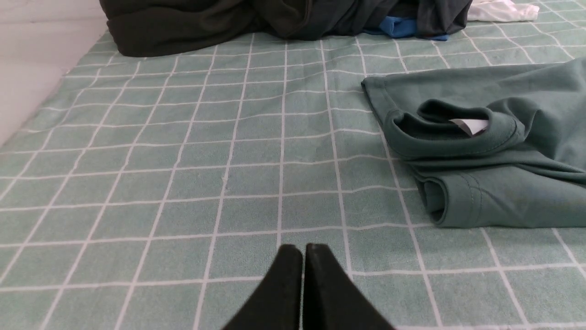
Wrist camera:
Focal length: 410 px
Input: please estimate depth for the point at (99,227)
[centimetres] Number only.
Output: 31.2
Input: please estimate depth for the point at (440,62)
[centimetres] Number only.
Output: 49.0
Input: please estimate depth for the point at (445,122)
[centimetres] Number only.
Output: 30.2
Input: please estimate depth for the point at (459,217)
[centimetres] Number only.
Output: 27.0
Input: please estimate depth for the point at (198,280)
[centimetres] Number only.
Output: 26.8
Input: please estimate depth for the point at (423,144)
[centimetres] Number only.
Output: 28.7
